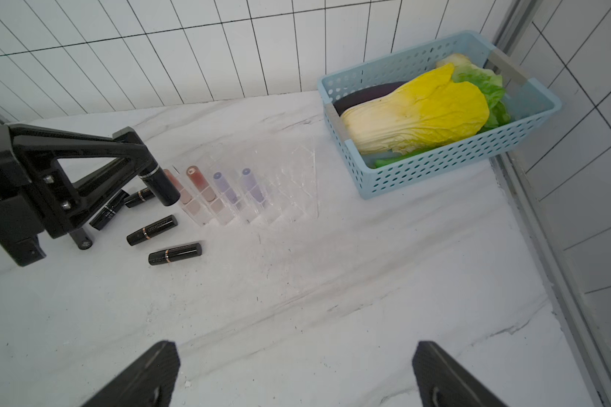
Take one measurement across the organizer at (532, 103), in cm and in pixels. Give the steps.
Real span ≈ 21.8 cm
Opposite edges: (420, 44), (461, 165)
Span in the image = √((461 - 420)² + (165 - 44)²) = 128 px
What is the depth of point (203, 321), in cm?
35.3
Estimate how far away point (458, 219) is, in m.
0.38
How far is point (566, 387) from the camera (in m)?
0.27
